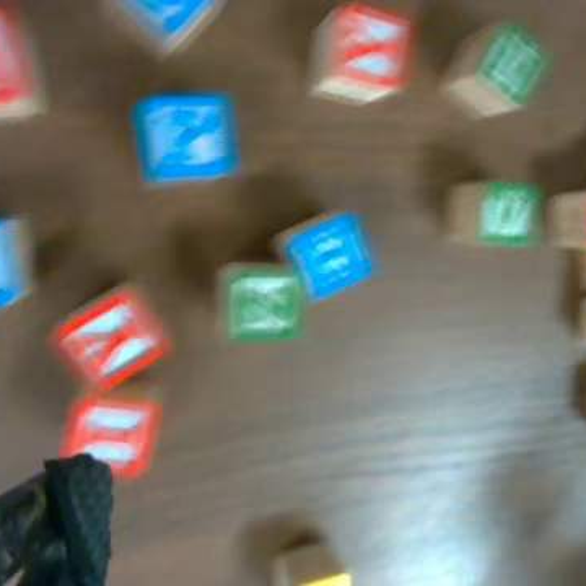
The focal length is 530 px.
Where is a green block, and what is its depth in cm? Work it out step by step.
Position in the image: (518, 62)
Endpoints: (497, 91), (529, 38)
Apparent size = √((529 − 497)² + (91 − 38)²) = 62 px
True size ≈ 3.0 cm
Depth = focal length × true size ÷ apparent size = 530 × 3.0 ÷ 62 = 25.6 cm
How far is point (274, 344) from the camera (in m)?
0.26
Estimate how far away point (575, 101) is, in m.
0.31
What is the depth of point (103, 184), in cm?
22.3
